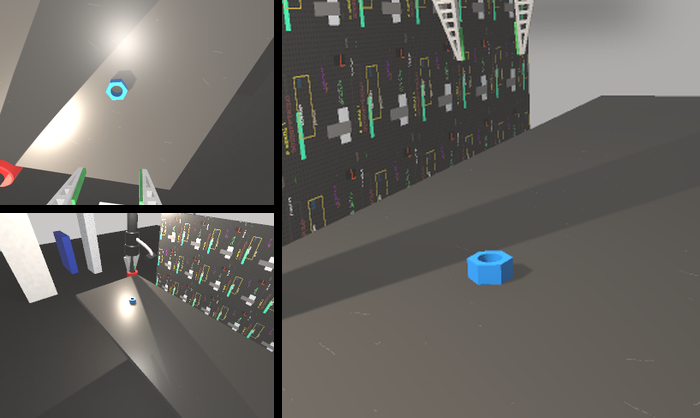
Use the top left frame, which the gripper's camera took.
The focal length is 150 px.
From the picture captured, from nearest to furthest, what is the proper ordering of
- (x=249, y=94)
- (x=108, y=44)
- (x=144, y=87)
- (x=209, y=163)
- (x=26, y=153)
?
1. (x=108, y=44)
2. (x=144, y=87)
3. (x=26, y=153)
4. (x=249, y=94)
5. (x=209, y=163)

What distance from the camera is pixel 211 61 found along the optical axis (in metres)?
0.310

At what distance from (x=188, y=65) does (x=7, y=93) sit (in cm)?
38.1

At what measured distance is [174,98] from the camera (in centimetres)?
34.5

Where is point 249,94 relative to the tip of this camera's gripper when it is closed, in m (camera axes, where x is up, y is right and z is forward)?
(0.120, 0.868, 1.010)

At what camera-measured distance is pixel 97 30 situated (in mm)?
272

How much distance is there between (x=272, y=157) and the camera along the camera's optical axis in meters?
1.492

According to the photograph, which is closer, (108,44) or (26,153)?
(108,44)

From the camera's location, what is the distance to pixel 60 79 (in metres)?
0.310

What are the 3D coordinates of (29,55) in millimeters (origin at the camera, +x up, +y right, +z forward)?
(89, -202, 284)

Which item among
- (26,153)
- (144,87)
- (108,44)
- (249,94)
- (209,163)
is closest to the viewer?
(108,44)

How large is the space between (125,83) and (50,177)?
61.64 inches

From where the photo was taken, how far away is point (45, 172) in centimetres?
140.5

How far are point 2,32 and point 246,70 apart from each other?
0.474 m

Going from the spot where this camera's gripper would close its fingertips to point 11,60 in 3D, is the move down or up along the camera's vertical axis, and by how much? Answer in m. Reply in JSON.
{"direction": "up", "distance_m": 0.141}

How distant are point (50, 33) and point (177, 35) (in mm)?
229

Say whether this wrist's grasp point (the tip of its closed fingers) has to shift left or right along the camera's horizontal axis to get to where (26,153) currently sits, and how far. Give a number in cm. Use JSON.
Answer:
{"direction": "left", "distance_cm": 26.6}

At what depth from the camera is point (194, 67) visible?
0.314 meters

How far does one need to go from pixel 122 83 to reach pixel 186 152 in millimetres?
277

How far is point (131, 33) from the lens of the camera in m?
0.278

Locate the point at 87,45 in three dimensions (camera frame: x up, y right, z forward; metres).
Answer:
(0.107, -0.092, 0.282)

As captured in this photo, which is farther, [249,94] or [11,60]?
[249,94]

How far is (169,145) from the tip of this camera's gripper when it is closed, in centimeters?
30.1

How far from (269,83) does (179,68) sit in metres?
1.187

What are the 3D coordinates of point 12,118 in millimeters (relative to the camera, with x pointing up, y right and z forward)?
(-36, -283, 344)

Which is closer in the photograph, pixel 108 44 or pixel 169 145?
pixel 108 44

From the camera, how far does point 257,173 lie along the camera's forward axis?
1596mm
